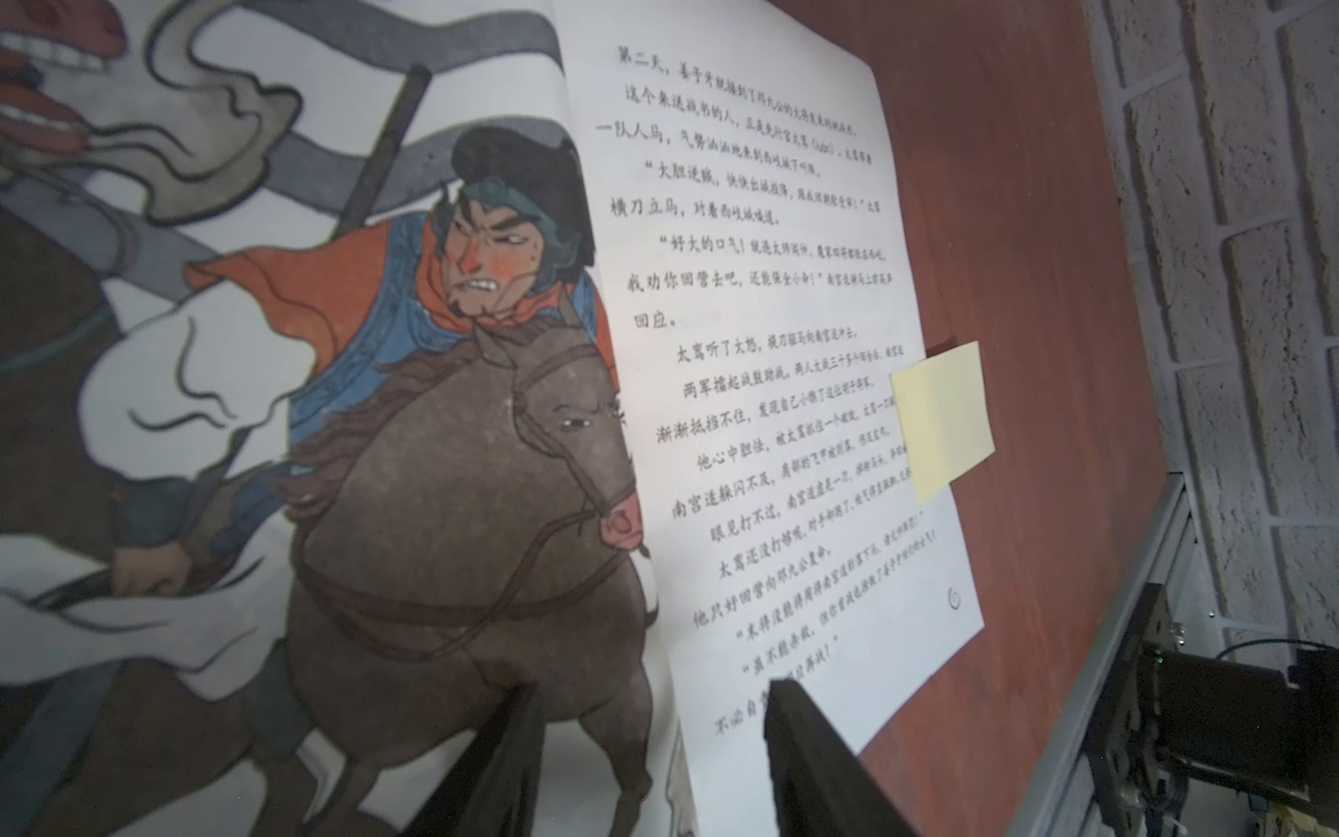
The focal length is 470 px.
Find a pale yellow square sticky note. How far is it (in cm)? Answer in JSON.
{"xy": [936, 388], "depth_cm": 20.4}
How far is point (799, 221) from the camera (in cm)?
15.6
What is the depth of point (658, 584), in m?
0.114
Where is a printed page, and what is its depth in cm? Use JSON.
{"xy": [727, 117], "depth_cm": 13.9}
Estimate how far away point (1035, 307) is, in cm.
28.6
